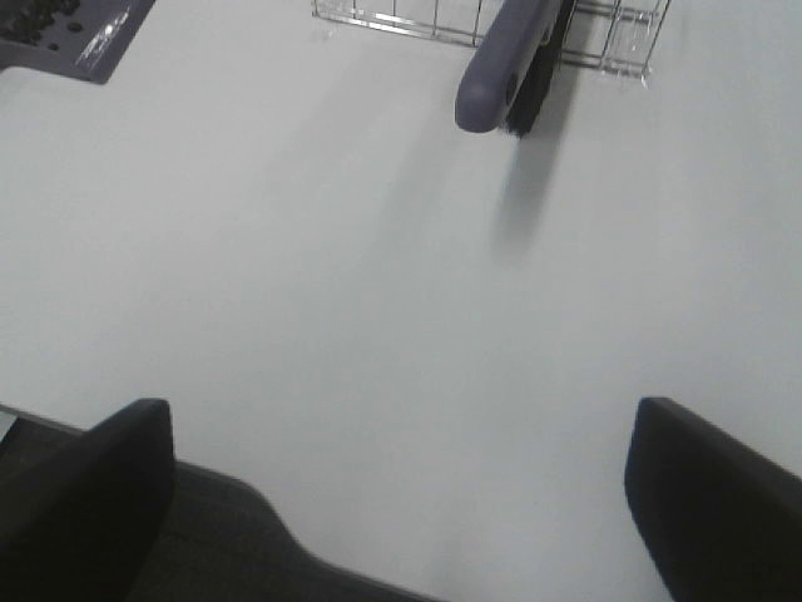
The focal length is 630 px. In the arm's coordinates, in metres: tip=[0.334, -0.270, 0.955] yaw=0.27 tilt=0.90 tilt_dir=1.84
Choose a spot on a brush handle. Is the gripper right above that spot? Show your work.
Brush handle: pixel (494, 75)
Where the gripper would land: (385, 574)
Gap right in the picture ~ 0.055 m
Gap up in the picture ~ 0.232 m
Picture right, in the arm's axes = (cos(yaw), sin(yaw)) = (cos(0.27), sin(0.27)) = (0.964, 0.267)
Picture up, in the arm's axes = (-sin(yaw), cos(yaw)) = (-0.267, 0.964)
Move = gap right * picture right + gap up * picture up = 0.055 * (0.964, 0.267) + 0.232 * (-0.267, 0.964) = (-0.009, 0.238) m
Target = tip + move = (0.334, -0.270) + (-0.009, 0.238) = (0.325, -0.032) m
Length of the move = sqrt((-0.009)**2 + 0.238**2) = 0.238 m
Lined up (within 0.02 m)? 0.238 >= 0.02, so no
